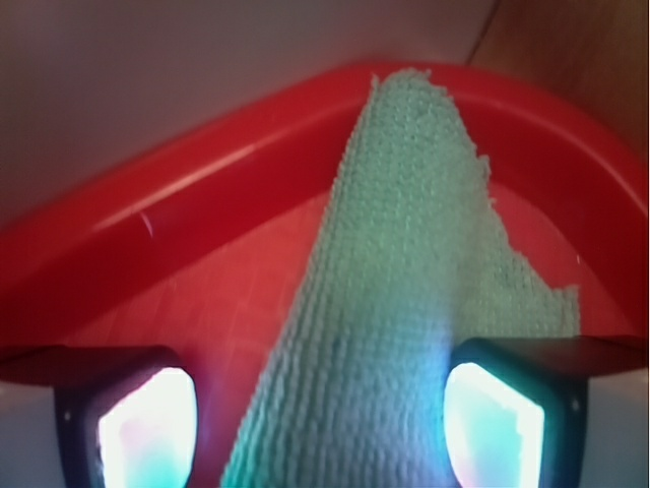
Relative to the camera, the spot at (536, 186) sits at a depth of 7.8 cm.
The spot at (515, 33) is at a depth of 7.6 cm.
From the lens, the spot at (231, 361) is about 6.9 cm away.
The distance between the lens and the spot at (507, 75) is 8.3 cm.
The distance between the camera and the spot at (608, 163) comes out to 6.5 cm.
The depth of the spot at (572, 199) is 7.4 cm.
